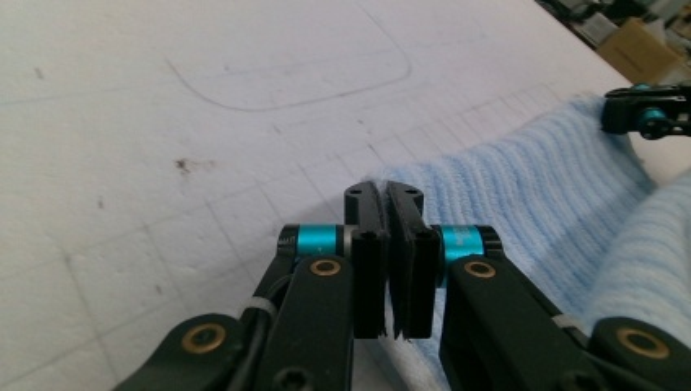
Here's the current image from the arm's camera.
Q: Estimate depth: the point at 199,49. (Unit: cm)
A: 15.9 centimetres
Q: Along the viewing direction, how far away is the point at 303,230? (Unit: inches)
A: 3.4 inches
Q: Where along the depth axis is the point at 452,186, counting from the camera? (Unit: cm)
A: 16.7 centimetres
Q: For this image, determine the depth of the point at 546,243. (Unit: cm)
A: 17.7 centimetres
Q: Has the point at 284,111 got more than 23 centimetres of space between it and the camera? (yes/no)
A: no
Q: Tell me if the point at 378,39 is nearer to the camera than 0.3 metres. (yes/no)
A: yes
